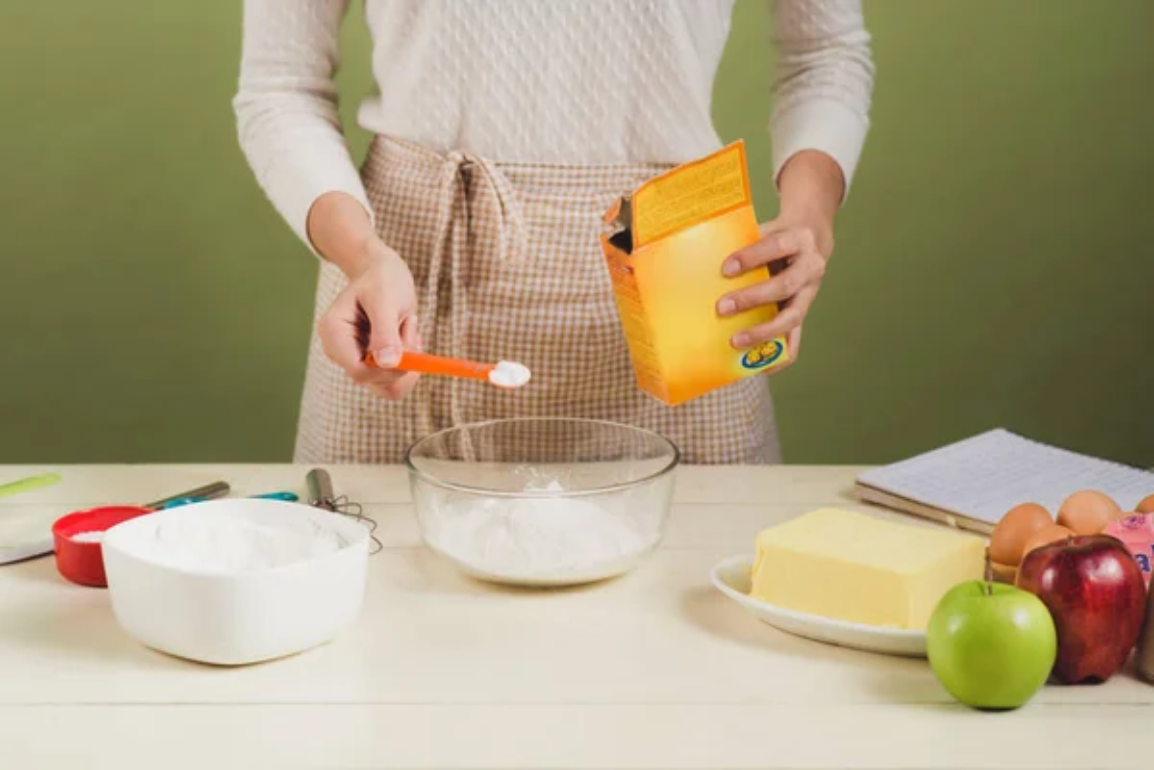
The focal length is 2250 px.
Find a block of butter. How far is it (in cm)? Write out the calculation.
Position in the image: (862, 568)
Edge pixels: (754, 564), (983, 570)
Apparent size = √((983 - 754)² + (570 - 564)²) = 229 px
Physical size ≈ 16.2 cm
Depth = focal length · physical size / apparent size = 2250 · 16.2 / 229 = 159.2 cm
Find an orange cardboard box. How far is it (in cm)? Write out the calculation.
Position in the image: (687, 278)
Edge pixels: (685, 164), (689, 399)
Apparent size = √((689 - 685)² + (399 - 164)²) = 235 px
Physical size ≈ 18.0 cm
Depth = focal length · physical size / apparent size = 2250 · 18.0 / 235 = 172.3 cm
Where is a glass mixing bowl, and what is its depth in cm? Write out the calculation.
Position in the image: (543, 497)
Edge pixels: (414, 497), (672, 497)
Apparent size = 672 - 414 = 258 px
Physical size ≈ 19.4 cm
Depth = focal length · physical size / apparent size = 2250 · 19.4 / 258 = 169.2 cm
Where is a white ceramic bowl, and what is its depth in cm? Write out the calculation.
Position in the image: (235, 595)
Edge pixels: (108, 590), (364, 584)
Apparent size = √((364 - 108)² + (590 - 584)²) = 256 px
Physical size ≈ 17.5 cm
Depth = focal length · physical size / apparent size = 2250 · 17.5 / 256 = 153.8 cm
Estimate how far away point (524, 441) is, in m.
1.856
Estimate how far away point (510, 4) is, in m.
2.058
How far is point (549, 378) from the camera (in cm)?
209.2
